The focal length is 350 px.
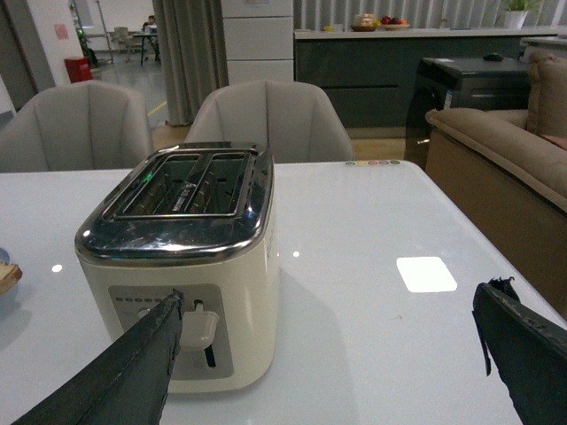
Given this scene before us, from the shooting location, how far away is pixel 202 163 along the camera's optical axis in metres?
0.408

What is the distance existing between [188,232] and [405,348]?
0.946 feet

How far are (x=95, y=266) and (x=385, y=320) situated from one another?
1.098ft

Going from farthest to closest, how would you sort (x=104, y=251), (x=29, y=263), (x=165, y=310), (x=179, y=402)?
(x=29, y=263)
(x=179, y=402)
(x=104, y=251)
(x=165, y=310)

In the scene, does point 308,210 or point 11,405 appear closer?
point 11,405

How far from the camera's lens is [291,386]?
1.189 ft

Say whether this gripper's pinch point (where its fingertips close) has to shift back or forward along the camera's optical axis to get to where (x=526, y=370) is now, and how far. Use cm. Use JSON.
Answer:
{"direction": "back", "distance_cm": 1.9}

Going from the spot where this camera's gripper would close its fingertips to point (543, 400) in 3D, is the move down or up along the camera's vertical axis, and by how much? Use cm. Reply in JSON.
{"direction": "down", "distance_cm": 1.8}

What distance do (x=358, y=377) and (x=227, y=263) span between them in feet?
0.714

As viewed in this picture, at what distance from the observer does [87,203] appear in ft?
2.353

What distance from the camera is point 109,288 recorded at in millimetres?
257

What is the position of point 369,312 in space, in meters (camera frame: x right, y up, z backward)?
(0.109, -0.123, -0.451)

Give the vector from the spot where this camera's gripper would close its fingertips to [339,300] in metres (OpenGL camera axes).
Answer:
(0.065, -0.089, -0.368)

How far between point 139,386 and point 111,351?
0.033 ft

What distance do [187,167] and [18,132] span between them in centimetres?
86.8

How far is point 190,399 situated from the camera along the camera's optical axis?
1.148 ft

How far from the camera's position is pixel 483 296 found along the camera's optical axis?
0.096m

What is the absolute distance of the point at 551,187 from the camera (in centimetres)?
100.4

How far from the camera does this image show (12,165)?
97.9 centimetres

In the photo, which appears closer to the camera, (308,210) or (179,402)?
(179,402)

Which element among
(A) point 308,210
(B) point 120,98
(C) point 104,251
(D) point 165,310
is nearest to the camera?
(D) point 165,310

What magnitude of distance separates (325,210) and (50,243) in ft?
1.601

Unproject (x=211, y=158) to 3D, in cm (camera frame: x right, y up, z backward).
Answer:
(-8.7, 6.9, -41.6)

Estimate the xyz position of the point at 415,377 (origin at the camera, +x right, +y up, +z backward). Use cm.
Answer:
(13.7, -17.0, -36.9)

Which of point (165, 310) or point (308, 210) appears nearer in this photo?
point (165, 310)

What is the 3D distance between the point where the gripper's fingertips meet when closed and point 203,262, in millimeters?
160

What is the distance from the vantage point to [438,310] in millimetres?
451
